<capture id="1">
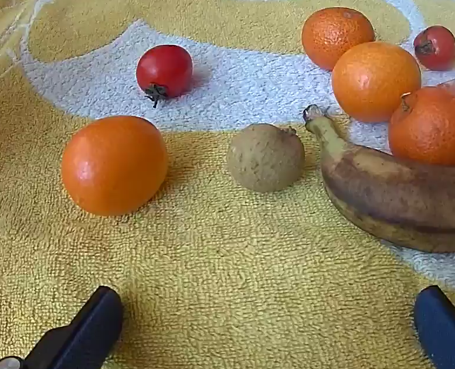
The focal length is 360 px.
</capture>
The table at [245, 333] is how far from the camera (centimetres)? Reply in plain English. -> 10.4 cm, roughly.
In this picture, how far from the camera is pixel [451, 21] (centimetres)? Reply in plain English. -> 22.2 cm.
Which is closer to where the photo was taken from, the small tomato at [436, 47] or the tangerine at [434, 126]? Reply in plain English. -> Looks like the tangerine.
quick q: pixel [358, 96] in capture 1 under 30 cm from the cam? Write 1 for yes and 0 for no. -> 1
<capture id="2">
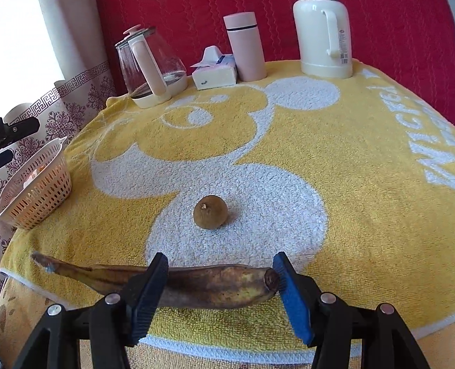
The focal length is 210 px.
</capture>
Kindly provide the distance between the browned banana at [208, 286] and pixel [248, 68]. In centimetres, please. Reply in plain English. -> It comes to 43.7 cm.
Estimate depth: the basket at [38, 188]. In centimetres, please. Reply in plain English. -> 20.8 cm.
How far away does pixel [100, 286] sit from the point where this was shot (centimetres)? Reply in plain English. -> 11.3 cm.
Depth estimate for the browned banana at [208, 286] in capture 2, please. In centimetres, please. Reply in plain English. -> That's 10.3 cm.
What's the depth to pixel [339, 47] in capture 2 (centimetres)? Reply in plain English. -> Roughly 30.6 cm.
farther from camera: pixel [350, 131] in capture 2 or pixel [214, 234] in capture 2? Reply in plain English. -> The more distant is pixel [350, 131] in capture 2.
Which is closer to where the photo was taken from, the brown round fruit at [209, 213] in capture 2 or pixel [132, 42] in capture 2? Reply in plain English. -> The brown round fruit at [209, 213] in capture 2 is closer to the camera.
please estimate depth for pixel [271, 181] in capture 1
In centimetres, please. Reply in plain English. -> About 12.9 cm.
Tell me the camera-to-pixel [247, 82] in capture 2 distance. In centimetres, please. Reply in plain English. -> Depth: 42.5 cm.
